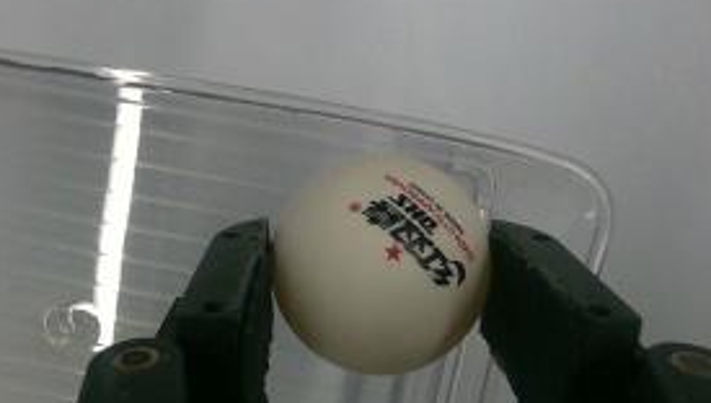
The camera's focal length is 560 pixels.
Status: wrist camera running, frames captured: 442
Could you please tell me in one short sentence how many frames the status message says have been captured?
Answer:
The status message says 442 frames have been captured.
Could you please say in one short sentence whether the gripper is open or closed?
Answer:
The gripper is closed around a ball.
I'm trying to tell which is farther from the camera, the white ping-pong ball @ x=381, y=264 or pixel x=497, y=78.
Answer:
Pixel x=497, y=78.
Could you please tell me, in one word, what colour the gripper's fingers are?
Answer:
Black
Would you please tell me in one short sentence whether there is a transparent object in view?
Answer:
Yes, there is a clear plastic container in view.
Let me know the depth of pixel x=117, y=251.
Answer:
187mm.
